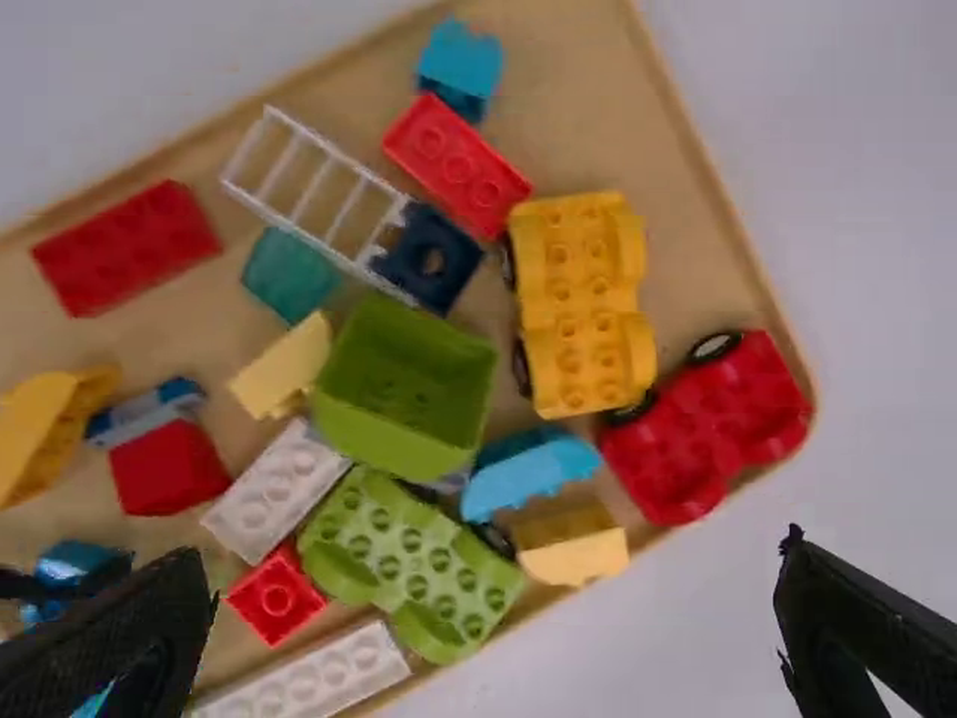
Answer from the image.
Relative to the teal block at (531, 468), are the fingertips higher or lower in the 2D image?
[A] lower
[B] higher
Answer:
A
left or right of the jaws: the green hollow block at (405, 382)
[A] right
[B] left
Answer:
B
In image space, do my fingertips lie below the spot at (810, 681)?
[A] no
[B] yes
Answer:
A
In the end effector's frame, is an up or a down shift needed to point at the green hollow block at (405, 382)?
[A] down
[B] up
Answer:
A
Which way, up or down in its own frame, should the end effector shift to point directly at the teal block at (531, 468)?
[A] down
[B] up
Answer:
A
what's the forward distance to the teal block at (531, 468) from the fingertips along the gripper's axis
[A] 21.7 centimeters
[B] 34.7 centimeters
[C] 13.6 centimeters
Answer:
C
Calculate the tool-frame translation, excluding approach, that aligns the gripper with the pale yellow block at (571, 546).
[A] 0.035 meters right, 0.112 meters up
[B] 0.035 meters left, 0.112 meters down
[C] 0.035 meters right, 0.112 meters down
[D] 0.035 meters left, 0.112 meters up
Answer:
C
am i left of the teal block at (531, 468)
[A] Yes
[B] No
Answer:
A
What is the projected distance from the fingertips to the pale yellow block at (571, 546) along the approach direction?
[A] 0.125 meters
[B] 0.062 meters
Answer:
A
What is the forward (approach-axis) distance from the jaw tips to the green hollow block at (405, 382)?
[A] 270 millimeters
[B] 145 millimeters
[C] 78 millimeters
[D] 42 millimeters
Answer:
B
